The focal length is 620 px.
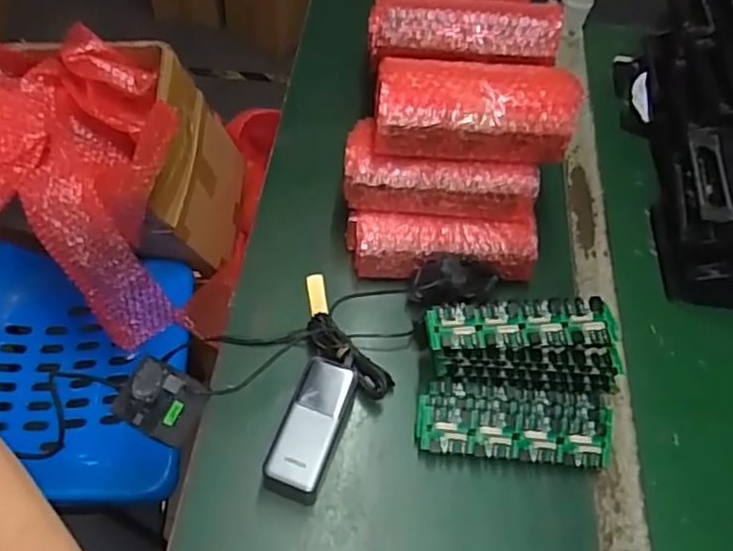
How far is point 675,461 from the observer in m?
0.68

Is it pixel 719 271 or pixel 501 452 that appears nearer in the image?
pixel 501 452

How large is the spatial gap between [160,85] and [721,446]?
2.894 ft

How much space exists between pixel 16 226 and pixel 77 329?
0.20 metres

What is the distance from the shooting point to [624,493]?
0.63 meters

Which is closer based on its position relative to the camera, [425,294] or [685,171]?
[425,294]

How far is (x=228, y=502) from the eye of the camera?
585 millimetres

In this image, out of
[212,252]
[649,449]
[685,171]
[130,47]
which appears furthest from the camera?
[212,252]

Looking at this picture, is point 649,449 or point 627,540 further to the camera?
point 649,449

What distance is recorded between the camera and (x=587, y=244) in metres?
0.80

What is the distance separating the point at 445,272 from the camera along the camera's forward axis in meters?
0.65

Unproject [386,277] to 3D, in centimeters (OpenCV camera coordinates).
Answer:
(2.3, 0.3, 72.8)

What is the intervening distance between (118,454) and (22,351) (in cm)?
27.1

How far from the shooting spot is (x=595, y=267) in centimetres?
78.5

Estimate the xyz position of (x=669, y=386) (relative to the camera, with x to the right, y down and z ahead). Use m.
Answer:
(0.338, 0.125, 0.725)

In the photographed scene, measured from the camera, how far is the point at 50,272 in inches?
40.60

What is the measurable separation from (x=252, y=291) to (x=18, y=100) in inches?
19.24

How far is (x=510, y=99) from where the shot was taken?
654 millimetres

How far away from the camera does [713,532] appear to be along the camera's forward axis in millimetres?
639

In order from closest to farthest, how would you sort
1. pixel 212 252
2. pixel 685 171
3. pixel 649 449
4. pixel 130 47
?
1. pixel 649 449
2. pixel 685 171
3. pixel 130 47
4. pixel 212 252

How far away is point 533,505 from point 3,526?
0.47 meters

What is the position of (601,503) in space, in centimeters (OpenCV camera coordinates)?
(22.7, 22.2, 62.0)

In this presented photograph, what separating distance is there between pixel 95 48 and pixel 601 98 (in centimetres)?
77.9
